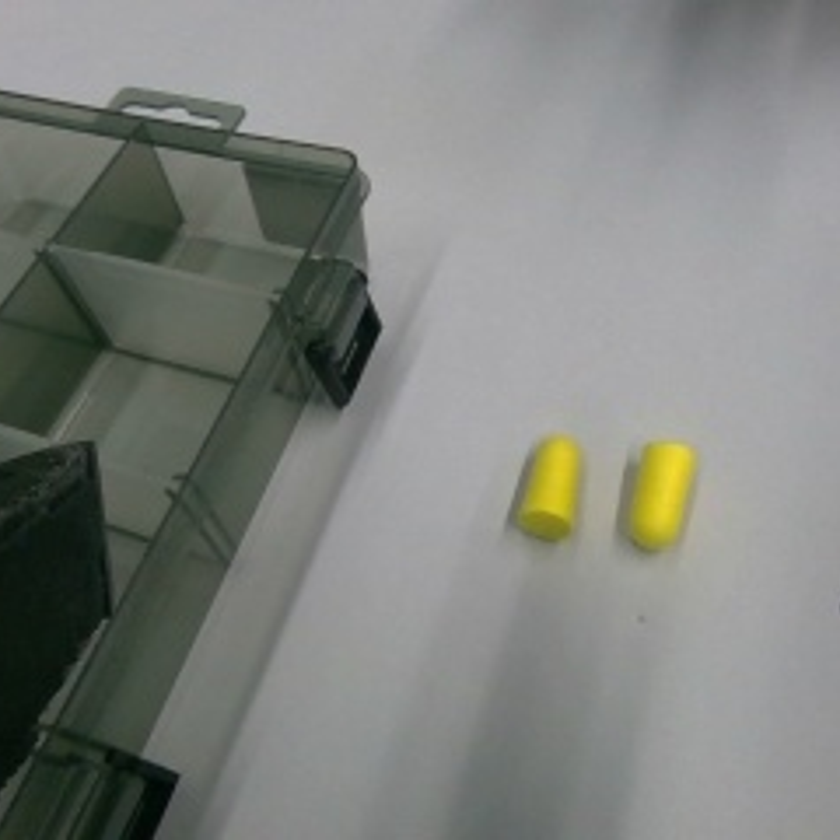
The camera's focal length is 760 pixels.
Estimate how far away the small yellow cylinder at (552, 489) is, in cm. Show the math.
Real span ≈ 2.5 cm
Opposite edges: (540, 538), (566, 436)
Span in pixels = sqrt((566 - 540)^2 + (538 - 436)^2) = 105 px
Distance = focal length * real span / span in pixels = 760 * 2.5 / 105 = 18.1 cm
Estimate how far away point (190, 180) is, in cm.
21.9
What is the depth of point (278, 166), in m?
0.204
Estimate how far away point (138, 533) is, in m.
0.185
